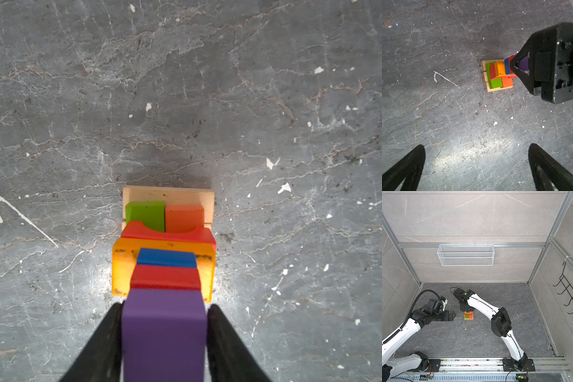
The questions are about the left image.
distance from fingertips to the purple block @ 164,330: 0.7 in
